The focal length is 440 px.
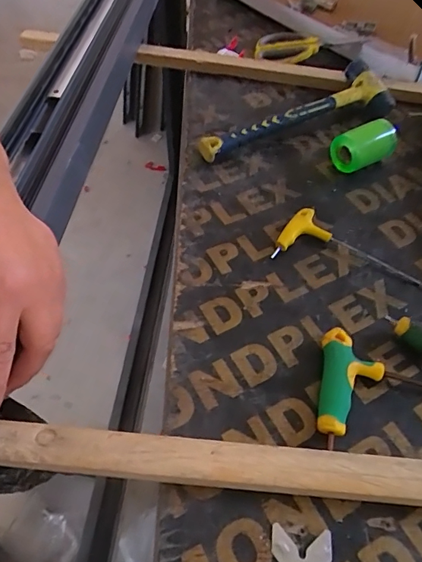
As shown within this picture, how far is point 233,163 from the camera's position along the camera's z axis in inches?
19.71

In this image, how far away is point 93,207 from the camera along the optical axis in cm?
160.8

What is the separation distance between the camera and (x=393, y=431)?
1.071ft

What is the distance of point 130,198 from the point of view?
1644 mm

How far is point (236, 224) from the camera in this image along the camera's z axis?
0.444 m

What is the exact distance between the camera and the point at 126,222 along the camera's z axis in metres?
1.579

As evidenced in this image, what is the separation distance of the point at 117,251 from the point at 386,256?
3.914 feet

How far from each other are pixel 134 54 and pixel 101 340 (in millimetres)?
864

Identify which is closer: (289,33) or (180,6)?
(289,33)

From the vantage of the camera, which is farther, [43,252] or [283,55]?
[283,55]

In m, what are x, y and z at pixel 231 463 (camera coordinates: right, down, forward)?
(0.014, 0.122, 0.290)

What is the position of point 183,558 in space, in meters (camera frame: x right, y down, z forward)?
(-0.017, 0.173, 0.271)

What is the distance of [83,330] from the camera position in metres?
1.296

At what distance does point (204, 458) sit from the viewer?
11.45 inches

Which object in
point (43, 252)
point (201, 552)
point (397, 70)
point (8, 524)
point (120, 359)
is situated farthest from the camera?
point (120, 359)

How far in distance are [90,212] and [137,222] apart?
0.599 ft

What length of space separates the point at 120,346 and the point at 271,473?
1.039 metres

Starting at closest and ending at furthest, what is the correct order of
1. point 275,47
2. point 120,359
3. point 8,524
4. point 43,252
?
point 43,252, point 275,47, point 8,524, point 120,359

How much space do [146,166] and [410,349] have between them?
1546 millimetres

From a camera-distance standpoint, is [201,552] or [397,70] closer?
[201,552]

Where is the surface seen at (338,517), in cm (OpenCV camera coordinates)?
(8.5, 15.7, 29.0)

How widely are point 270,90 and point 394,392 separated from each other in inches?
18.17

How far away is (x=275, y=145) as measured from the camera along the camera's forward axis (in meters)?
0.532
